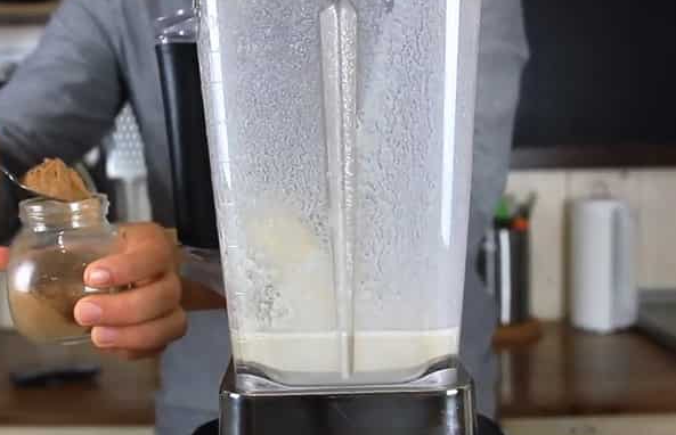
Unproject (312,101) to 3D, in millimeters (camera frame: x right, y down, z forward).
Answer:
(-13, -60, 559)

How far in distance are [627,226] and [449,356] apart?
1.25 m

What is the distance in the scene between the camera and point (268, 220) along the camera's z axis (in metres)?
0.57

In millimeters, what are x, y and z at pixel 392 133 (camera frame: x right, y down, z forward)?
(29, -44, 564)

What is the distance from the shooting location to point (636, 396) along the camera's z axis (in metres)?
1.39

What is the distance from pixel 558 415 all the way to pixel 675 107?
2.34ft

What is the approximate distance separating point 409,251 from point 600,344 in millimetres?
1194

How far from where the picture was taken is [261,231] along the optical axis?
0.57m

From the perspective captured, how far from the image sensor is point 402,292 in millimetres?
576

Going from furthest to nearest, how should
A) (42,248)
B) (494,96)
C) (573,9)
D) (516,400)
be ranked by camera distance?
(573,9) > (516,400) > (494,96) > (42,248)

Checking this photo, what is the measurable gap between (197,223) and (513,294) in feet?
3.81

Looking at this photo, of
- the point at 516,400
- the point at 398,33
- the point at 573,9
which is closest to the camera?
the point at 398,33

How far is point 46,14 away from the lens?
5.71 feet

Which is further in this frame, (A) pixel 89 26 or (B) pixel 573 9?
(B) pixel 573 9

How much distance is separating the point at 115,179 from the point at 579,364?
839mm

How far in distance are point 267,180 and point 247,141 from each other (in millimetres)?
23

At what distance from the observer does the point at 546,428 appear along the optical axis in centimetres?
139

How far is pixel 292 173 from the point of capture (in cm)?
57

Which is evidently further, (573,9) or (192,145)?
(573,9)

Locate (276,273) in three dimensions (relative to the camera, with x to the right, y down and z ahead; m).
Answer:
(-0.03, 0.03, 0.57)

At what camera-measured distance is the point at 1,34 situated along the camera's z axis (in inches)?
74.5

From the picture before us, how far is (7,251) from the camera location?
0.70m

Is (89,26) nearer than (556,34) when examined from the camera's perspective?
Yes
